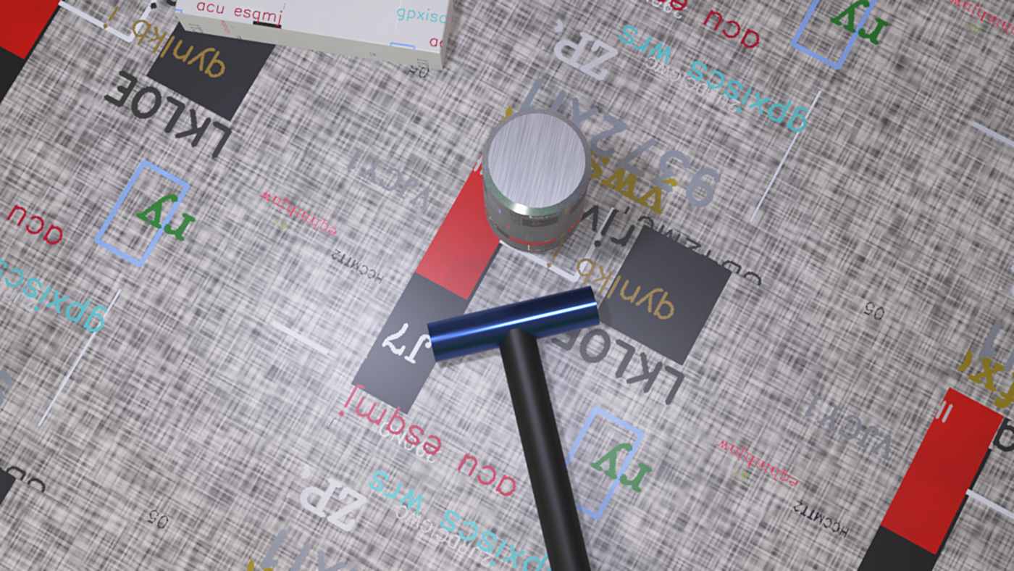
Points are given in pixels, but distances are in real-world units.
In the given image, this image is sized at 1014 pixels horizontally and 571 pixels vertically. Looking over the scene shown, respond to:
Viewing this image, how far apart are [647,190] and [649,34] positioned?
0.110 meters

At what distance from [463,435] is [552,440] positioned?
0.062 meters

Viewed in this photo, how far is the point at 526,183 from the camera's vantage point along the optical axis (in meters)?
0.950

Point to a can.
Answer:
[535,179]

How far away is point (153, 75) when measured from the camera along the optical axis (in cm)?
108.9

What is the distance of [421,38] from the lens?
105.3 centimetres

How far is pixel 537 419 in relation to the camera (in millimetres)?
1022

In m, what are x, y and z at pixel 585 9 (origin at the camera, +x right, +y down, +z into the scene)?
(0.054, -0.189, 1.096)

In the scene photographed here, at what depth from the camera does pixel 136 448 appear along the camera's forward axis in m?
1.045

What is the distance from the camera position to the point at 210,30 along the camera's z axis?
108.5 cm

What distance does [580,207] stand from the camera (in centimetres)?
100.0

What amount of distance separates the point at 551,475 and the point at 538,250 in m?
0.150

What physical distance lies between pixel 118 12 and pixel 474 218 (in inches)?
11.21

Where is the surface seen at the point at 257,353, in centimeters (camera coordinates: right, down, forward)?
(-16.5, 4.5, 105.6)

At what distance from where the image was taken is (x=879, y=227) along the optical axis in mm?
1069
